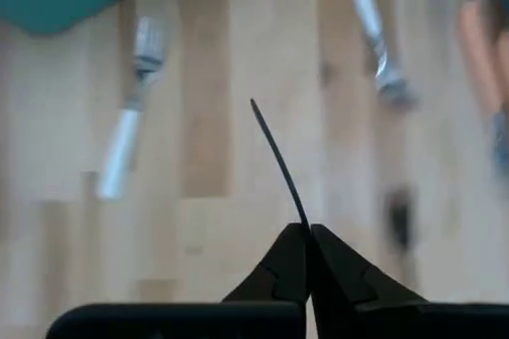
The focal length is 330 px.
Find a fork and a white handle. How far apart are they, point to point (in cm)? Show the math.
Fork: pixel (148, 44), depth ≈ 30.7 cm
White handle: pixel (122, 147), depth ≈ 29.4 cm
Offset across the image ≈ 10.1 cm
Depth offset = 30.7 − 29.4 = 1.3 cm
Total distance = √(offset across the image² + depth offset²) = √(10.1² + 1.3²) = 10.2 cm
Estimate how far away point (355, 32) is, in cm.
31.7
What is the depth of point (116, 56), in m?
0.306
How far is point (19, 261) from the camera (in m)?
0.282
